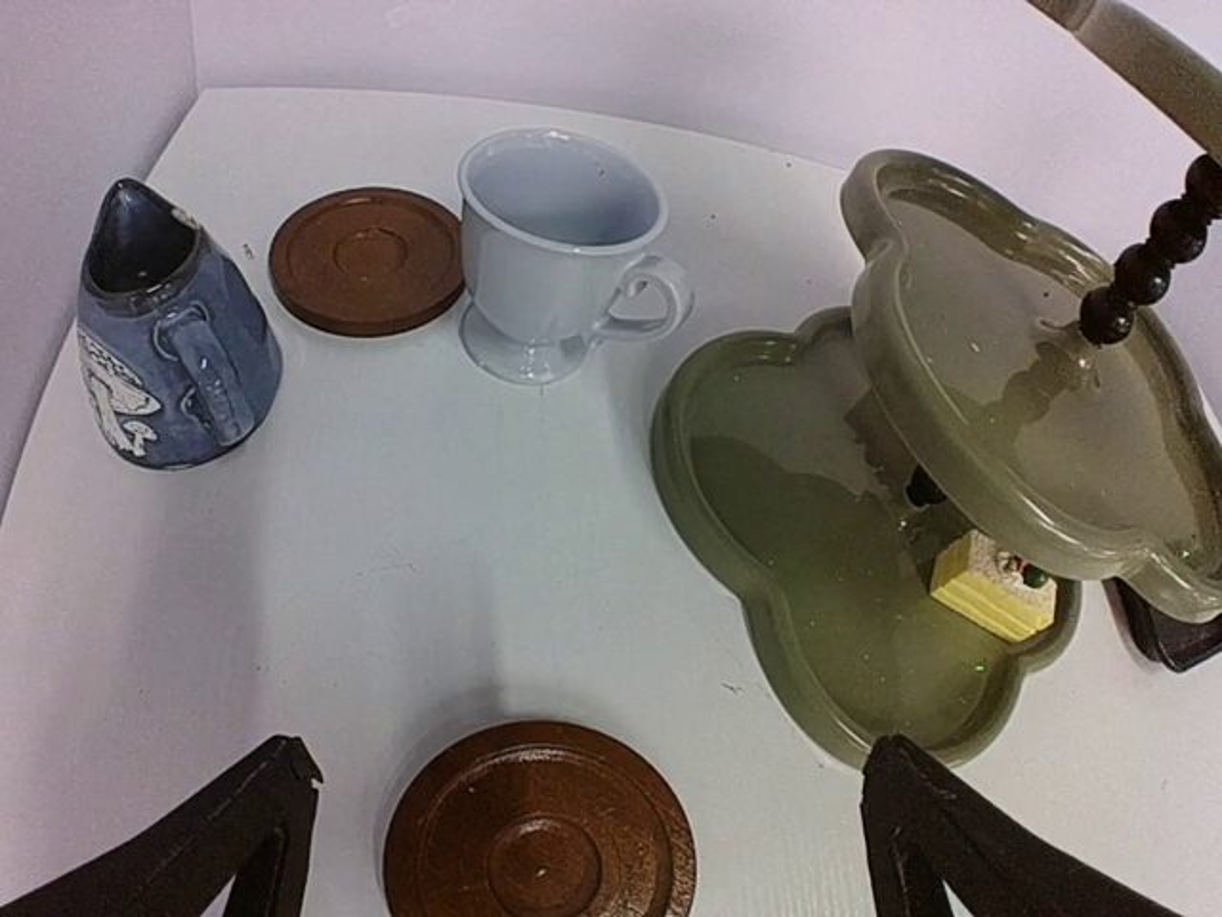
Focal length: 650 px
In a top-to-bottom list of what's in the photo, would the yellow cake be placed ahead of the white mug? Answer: no
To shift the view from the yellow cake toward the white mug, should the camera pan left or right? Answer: left
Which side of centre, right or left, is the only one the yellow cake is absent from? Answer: left
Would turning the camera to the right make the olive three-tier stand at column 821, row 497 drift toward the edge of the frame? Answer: no
